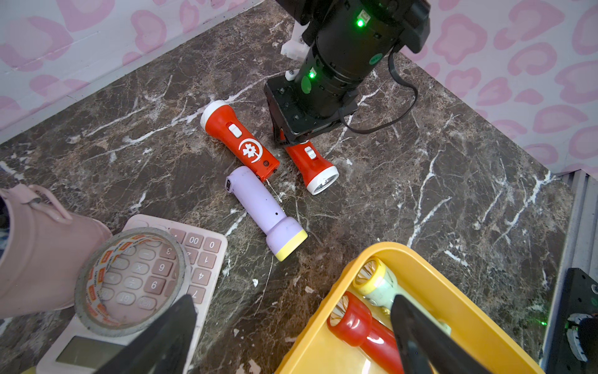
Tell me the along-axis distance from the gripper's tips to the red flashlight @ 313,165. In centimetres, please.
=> 19.6 cm
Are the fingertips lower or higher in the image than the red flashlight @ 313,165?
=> lower
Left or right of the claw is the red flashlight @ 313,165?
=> right
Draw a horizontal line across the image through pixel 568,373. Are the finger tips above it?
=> yes
